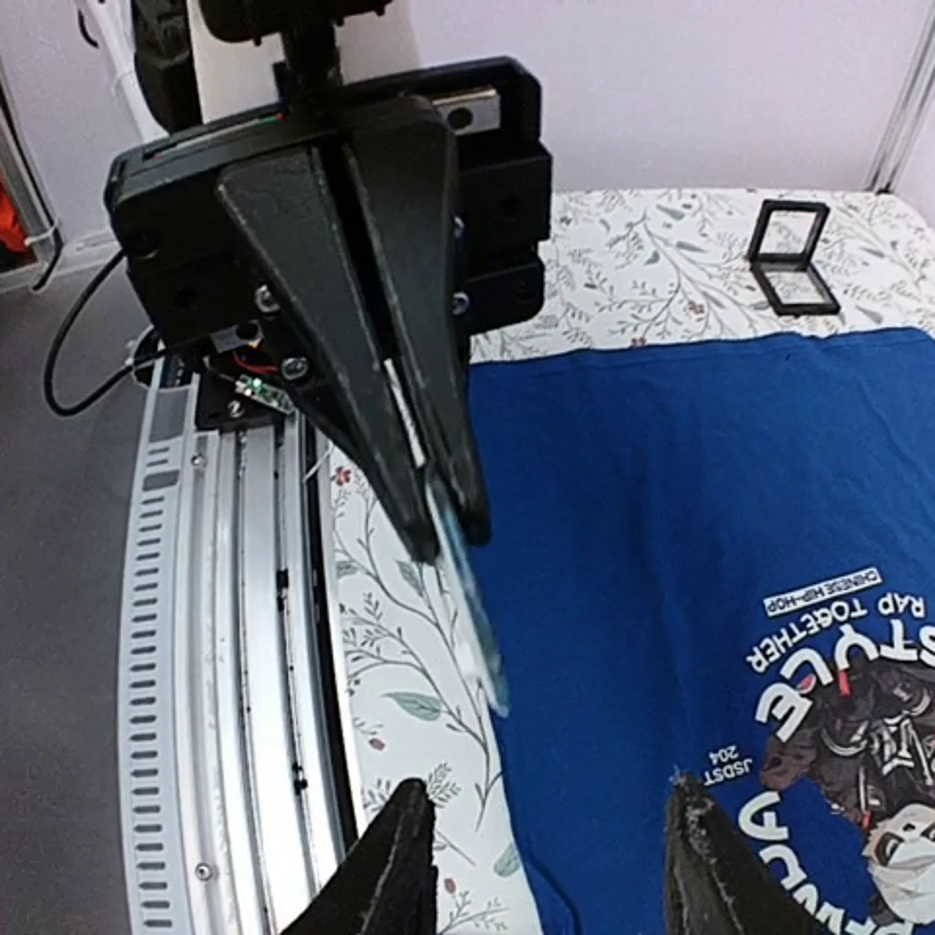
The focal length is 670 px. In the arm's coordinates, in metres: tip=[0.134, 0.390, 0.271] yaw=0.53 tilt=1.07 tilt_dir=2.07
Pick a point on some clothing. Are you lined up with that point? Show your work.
Clothing: pixel (772, 573)
Going straight down, the gripper lands at: (518, 858)
Offset right in the image ~ 0.164 m
Offset up in the image ~ 0.167 m
Image right, in the arm's axes = (cos(yaw), sin(yaw)) = (cos(0.53), sin(0.53)) = (0.863, 0.506)
Image up, in the arm's axes = (-sin(yaw), cos(yaw)) = (-0.506, 0.863)
Move = offset right * image right + offset up * image up = 0.164 * (0.863, 0.506) + 0.167 * (-0.506, 0.863) = (0.057, 0.227) m
New position = tip + move = (0.134, 0.390) + (0.057, 0.227) = (0.191, 0.617) m
Distance to move = sqrt(0.057**2 + 0.227**2) = 0.234 m
Lined up (within 0.02 m)? 0.234 >= 0.02, so no
